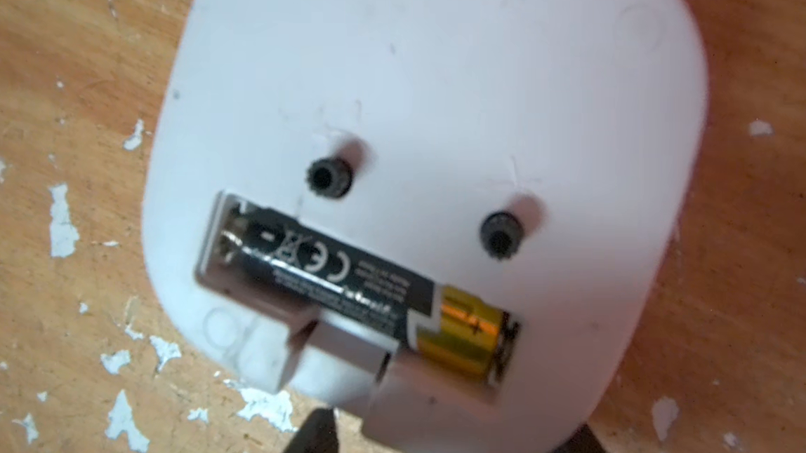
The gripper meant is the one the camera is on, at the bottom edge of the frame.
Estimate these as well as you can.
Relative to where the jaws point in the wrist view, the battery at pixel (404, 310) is 1.2 inches up.
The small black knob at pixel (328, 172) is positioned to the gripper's left.
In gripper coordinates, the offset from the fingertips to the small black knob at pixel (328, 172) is 0.8 inches left, 2.0 inches up and 0.3 inches forward.
